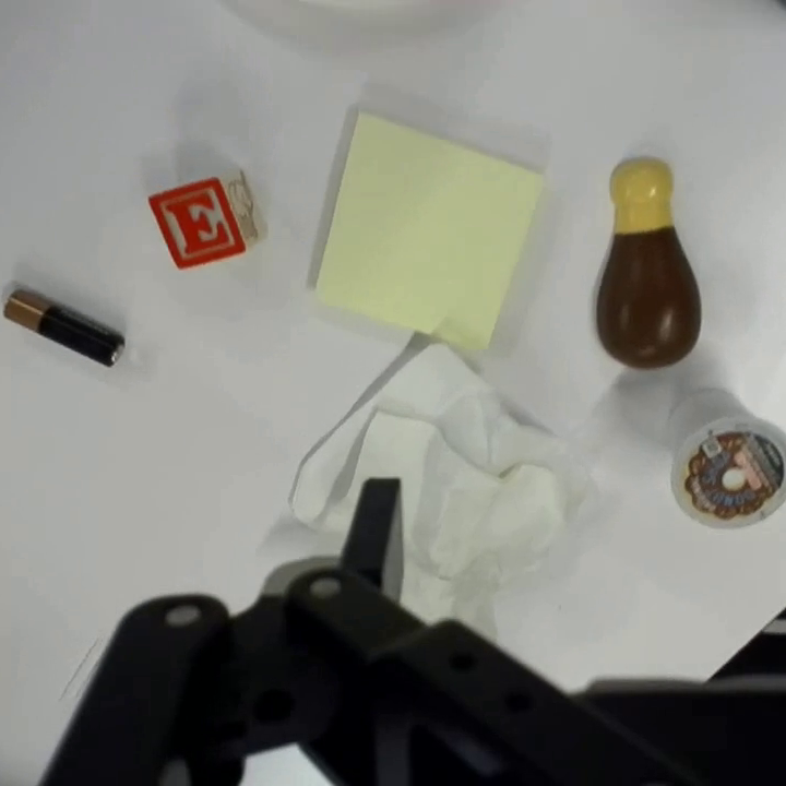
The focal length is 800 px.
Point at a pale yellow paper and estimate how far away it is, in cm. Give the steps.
Pixel: (433, 205)
Opposite edges: (335, 204), (516, 264)
Span in the image = sqrt((516 - 335)^2 + (264 - 204)^2) = 191 px
True span ≈ 7.8 cm
Distance = focal length * true span / span in the image = 800 * 7.8 / 191 = 32.7 cm
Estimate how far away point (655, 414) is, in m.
0.37
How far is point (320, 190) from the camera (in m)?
0.33
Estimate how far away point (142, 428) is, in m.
0.38
